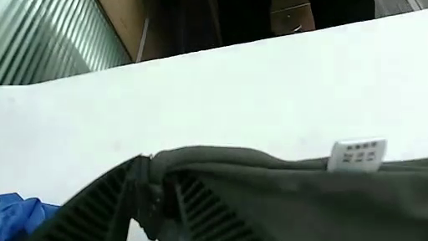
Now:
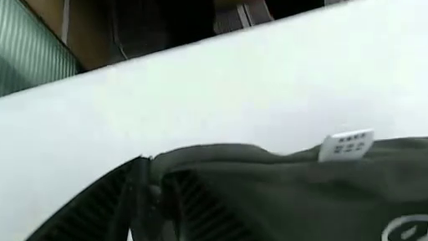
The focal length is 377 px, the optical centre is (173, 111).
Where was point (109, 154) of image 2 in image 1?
[172, 108]
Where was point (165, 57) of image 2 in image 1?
[226, 47]
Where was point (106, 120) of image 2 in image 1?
[174, 85]
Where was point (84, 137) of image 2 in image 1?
[155, 96]
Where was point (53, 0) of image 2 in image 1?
[133, 29]
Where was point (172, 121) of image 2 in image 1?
[225, 89]
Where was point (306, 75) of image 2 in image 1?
[337, 64]
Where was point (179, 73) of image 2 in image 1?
[235, 58]
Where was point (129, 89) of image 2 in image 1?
[195, 66]
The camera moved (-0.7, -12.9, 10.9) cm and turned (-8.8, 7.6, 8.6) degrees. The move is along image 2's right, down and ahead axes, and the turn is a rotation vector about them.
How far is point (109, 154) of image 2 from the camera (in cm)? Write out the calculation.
In image 1: (172, 108)
Lens distortion: small
Without the rotation = (172, 108) rotated by (8.8, -7.6, -8.6) degrees = (117, 53)
Shift in y = 53 - 154 = -101 px
Pixels from centre = 53 - 111 = -58 px
Depth = (focal length * move down - pixels from centre * move ahead) / shift = (377 * (-12.9) - (-58) * 10.9) / (-101) = (-4863.3 - (-632.2)) / (-101) = -4231.1 / (-101) = 41.9 cm
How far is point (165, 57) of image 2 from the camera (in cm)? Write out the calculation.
In image 1: (226, 47)
Lens distortion: small
Without the rotation = (226, 47) rotated by (8.8, -7.6, -8.6) degrees = (162, -17)
Shift in y = -17 - 57 = -74 px
Pixels from centre = -17 - 111 = -128 px
Depth = (focal length * move down - pixels from centre * move ahead) / shift = (377 * (-12.9) - (-128) * 10.9) / (-74) = (-4863.3 - (-1395.2)) / (-74) = -3468.1 / (-74) = 46.9 cm
